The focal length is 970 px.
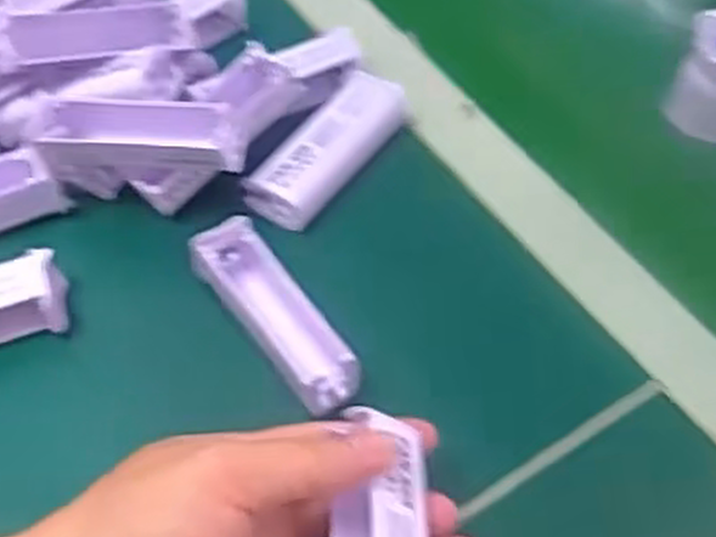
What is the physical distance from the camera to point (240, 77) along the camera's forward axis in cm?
51.7

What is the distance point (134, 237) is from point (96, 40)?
0.110 m

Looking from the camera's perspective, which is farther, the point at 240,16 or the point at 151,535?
the point at 240,16

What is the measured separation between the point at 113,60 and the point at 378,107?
141 mm

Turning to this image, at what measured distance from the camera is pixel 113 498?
316 mm

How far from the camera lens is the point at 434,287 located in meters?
0.508

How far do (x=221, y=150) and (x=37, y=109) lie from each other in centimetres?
10.1

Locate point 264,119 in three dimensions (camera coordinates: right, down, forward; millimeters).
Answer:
(-50, -80, 522)

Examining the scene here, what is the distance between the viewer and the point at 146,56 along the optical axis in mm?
509

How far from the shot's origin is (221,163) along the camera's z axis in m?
0.483

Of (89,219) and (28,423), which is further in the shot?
(89,219)

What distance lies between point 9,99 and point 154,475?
0.927ft

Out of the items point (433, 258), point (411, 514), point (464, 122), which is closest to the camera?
point (411, 514)

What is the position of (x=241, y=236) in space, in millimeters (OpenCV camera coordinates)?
(-56, -16, 471)

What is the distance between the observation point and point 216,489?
313 mm

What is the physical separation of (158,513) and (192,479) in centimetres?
1.5

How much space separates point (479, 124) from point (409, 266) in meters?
0.109

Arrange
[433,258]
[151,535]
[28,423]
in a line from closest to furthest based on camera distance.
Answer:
[151,535] → [28,423] → [433,258]

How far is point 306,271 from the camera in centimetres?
51.3

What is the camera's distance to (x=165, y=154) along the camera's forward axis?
47.7 cm

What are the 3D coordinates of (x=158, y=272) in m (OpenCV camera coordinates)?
(-0.101, 0.002, 0.505)

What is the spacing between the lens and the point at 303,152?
0.514 meters

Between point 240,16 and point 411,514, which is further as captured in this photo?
point 240,16
